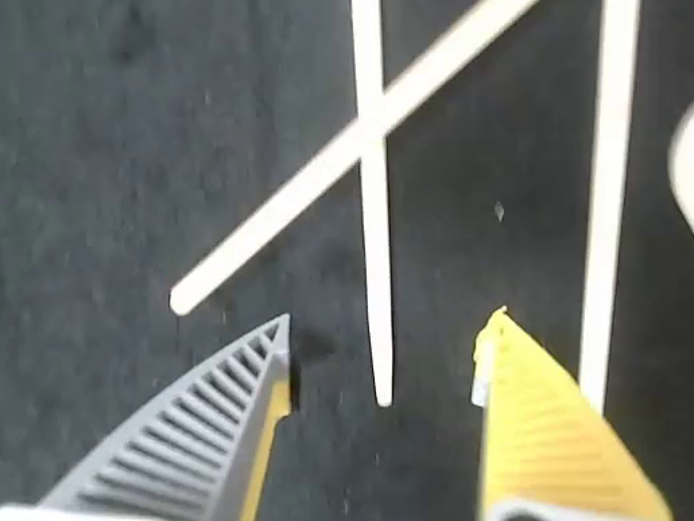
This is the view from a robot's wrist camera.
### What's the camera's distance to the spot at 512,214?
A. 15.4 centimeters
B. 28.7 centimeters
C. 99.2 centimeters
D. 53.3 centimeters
A.

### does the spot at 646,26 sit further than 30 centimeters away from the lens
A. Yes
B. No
B.

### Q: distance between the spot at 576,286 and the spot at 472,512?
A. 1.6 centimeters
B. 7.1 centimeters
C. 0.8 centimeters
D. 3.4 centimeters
B.

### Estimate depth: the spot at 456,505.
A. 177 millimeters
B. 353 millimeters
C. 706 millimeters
A.

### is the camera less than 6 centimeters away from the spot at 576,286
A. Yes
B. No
B.

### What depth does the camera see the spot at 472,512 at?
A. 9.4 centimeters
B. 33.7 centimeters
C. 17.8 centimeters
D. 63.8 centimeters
C.

